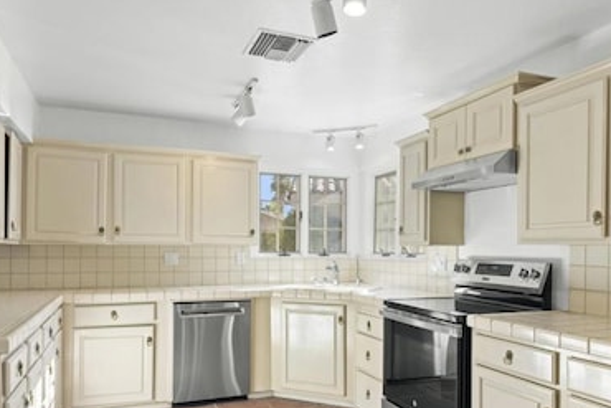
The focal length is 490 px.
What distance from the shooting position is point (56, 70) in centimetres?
317

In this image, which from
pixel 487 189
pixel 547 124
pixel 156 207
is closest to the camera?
pixel 547 124

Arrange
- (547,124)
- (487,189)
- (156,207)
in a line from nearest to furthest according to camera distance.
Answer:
(547,124) < (487,189) < (156,207)

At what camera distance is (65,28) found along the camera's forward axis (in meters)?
2.58

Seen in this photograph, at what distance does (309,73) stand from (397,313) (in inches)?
63.0

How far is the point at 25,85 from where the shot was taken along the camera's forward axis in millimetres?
3343

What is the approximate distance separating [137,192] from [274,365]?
1.73 meters

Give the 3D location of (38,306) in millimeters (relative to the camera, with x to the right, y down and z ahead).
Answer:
(-1435, 554, 2586)

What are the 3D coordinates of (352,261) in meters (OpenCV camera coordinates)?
(0.46, 0.58, 4.85)

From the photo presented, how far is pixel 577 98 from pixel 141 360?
10.3ft

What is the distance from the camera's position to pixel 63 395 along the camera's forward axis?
3.30 meters

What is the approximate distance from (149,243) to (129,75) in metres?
1.25

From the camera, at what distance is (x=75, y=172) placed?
366 cm

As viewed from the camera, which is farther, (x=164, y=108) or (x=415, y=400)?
(x=164, y=108)

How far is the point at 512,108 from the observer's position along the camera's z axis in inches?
104

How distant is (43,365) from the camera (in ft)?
8.32

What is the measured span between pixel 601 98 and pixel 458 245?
151cm

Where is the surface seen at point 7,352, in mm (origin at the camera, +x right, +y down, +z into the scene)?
(-1094, 546, 1744)

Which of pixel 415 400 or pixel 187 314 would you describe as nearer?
pixel 415 400

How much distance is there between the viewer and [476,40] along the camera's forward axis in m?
2.73

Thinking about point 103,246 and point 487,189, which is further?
point 103,246

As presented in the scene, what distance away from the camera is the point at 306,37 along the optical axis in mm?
2656

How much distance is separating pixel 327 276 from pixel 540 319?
102 inches
